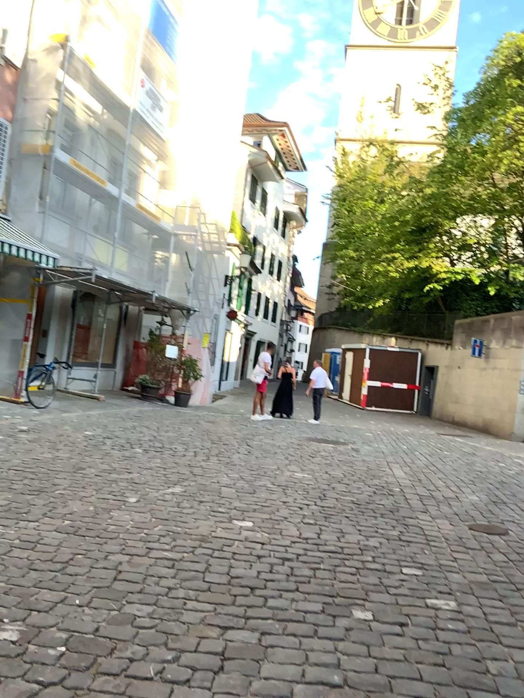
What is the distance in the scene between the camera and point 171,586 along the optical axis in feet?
9.78

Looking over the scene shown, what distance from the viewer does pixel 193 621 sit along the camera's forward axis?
2604mm

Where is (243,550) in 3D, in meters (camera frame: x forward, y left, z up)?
(3.62, 0.11, -1.30)

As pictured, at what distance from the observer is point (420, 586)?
326cm

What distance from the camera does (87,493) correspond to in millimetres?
4441

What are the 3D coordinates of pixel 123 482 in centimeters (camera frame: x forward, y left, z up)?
(480, 114, -117)

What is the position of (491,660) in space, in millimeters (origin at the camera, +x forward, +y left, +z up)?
(2508, -993, -1375)

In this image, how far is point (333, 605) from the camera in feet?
9.43

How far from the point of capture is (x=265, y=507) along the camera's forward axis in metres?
4.74

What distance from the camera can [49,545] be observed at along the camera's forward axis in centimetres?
345

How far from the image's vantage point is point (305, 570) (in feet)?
11.1

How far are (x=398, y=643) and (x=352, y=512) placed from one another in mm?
2379

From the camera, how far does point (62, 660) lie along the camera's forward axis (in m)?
2.22

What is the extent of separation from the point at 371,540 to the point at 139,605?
195 cm
